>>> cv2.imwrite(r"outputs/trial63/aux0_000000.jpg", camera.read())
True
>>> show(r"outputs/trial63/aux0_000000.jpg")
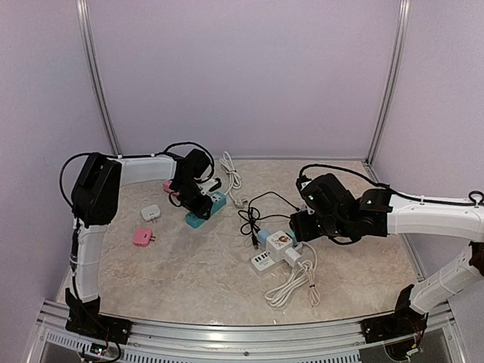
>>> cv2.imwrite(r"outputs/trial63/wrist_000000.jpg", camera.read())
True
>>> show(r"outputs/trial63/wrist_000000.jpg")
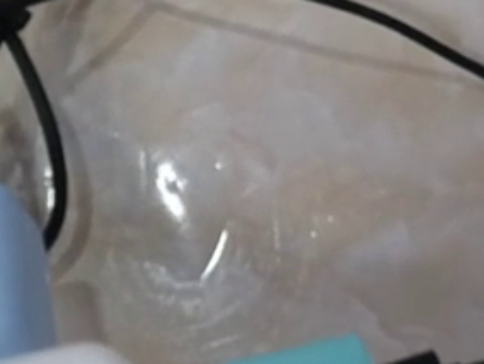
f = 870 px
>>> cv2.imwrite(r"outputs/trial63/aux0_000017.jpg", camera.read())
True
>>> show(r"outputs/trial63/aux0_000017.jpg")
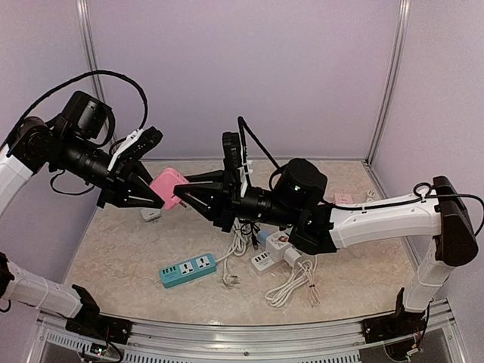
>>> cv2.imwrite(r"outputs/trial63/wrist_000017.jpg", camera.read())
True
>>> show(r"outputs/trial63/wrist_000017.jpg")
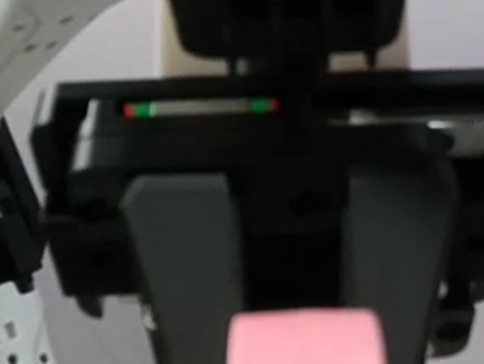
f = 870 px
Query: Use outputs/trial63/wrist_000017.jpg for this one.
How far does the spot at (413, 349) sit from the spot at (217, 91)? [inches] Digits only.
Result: 2.6
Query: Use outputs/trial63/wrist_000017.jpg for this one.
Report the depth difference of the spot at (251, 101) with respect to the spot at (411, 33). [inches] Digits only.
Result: -15.5
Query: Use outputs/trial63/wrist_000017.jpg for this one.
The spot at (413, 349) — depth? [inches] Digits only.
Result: 5.6
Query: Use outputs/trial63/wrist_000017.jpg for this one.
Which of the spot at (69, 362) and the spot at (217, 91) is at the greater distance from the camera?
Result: spot at (69, 362)
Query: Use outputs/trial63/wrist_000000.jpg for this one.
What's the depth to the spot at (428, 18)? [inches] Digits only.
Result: 10.5
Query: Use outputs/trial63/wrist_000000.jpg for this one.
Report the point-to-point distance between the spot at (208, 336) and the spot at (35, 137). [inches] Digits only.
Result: 3.2
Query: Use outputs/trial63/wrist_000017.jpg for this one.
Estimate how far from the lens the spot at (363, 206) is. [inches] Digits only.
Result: 6.0
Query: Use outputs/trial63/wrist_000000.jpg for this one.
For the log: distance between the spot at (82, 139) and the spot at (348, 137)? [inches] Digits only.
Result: 3.2
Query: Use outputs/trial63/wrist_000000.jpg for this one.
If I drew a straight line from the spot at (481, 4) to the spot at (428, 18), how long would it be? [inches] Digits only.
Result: 0.7
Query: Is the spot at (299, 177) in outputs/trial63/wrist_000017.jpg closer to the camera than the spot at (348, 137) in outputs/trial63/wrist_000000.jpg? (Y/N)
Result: Y
